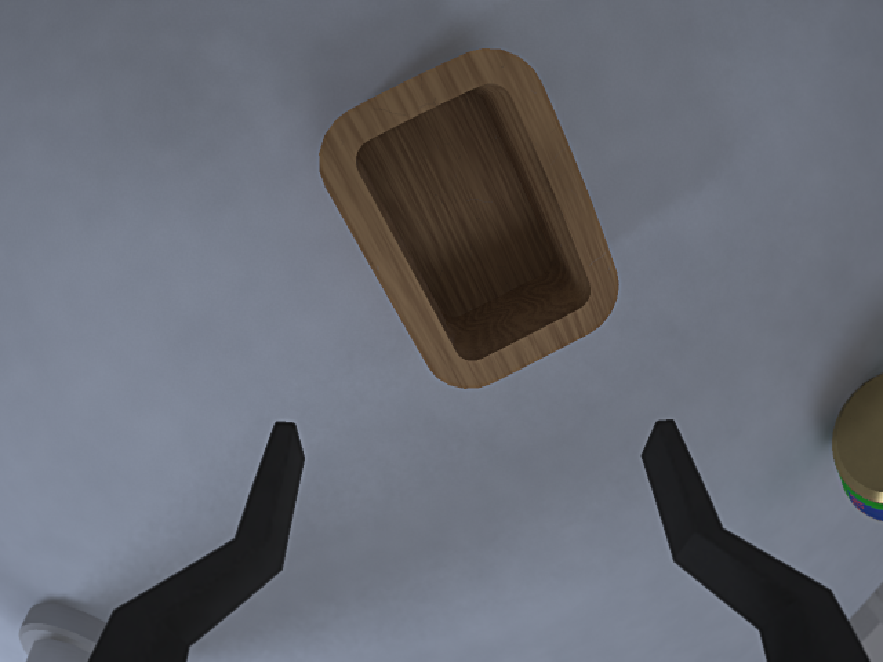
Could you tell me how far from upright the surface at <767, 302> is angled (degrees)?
~90 deg.
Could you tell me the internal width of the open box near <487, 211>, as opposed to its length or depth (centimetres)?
~4 cm.
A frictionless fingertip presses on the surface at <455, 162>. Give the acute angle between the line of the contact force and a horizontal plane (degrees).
~90 deg.
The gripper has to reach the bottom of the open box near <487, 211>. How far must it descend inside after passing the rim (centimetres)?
~3 cm.
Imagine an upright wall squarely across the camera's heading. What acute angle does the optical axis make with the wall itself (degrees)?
~25 deg.
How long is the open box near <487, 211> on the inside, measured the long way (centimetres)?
~7 cm.
